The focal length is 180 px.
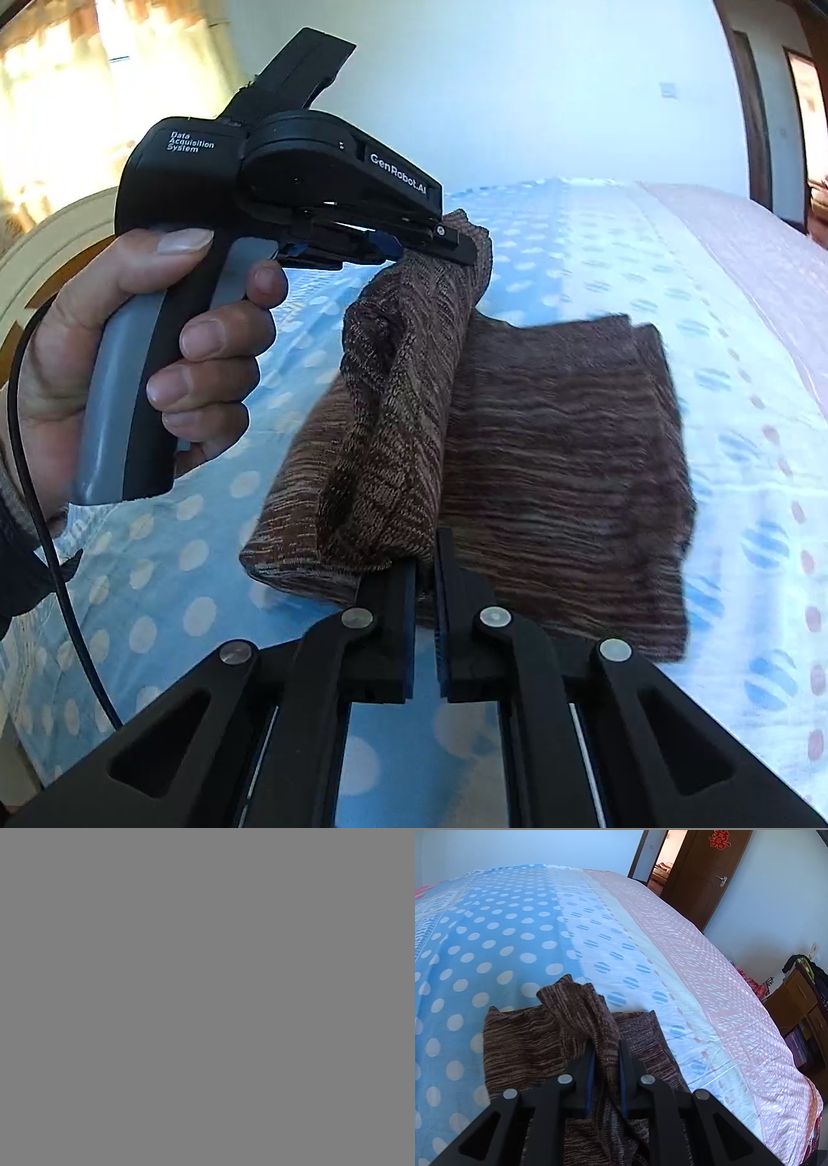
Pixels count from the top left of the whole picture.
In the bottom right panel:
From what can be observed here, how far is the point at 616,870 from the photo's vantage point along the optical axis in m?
1.759

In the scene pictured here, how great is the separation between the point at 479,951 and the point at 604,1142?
37.6 cm

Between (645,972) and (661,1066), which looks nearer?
(661,1066)

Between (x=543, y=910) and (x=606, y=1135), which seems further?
(x=543, y=910)

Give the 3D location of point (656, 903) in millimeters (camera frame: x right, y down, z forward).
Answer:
(164, -420, 716)

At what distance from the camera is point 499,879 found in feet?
1.751

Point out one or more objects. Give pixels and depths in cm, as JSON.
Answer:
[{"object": "brown door", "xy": [713, 866], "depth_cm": 156.5}]

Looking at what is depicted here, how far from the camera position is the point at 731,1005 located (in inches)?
16.06

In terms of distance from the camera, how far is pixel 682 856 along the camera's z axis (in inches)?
75.13

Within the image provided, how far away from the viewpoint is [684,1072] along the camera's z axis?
25.1 cm

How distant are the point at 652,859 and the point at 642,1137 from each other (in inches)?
178.04

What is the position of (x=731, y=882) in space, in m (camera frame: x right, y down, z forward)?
(1.367, -1.382, 1.530)

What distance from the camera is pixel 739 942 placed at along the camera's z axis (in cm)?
171.0

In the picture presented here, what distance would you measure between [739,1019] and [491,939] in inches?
23.92

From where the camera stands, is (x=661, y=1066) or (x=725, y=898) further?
(x=725, y=898)

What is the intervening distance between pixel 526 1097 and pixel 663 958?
421 millimetres

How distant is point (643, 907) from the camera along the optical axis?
630mm

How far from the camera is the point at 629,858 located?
1679 millimetres
